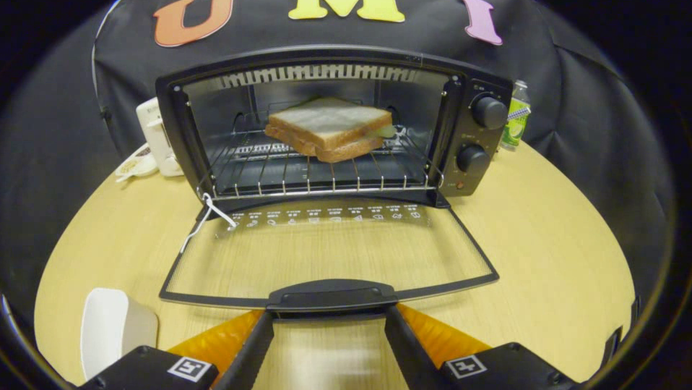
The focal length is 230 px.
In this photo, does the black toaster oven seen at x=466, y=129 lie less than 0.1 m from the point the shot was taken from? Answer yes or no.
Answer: no
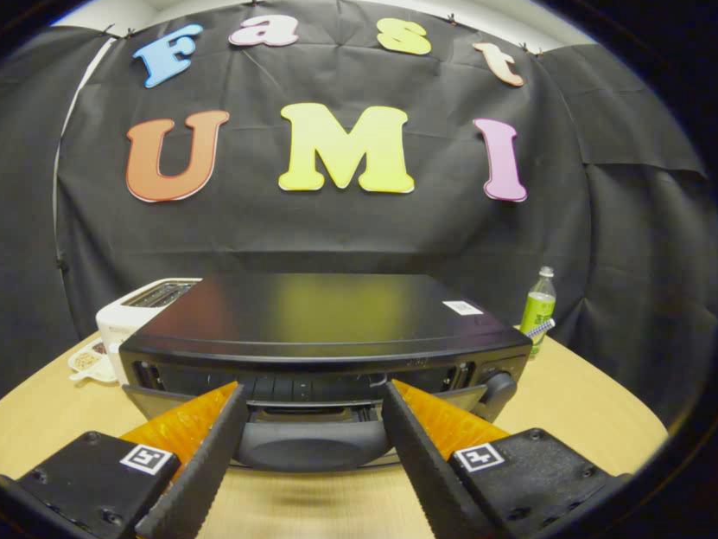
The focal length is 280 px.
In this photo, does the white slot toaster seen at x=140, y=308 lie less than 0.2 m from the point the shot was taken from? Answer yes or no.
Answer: no
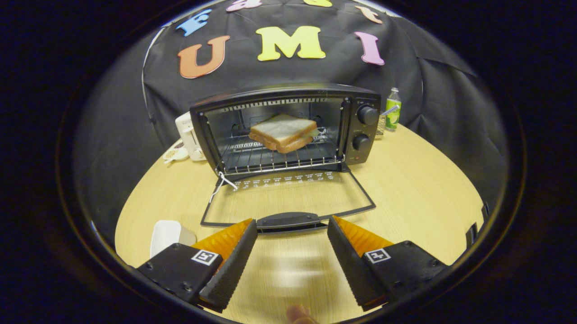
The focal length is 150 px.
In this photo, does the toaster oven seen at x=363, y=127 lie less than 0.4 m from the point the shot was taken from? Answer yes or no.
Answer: yes
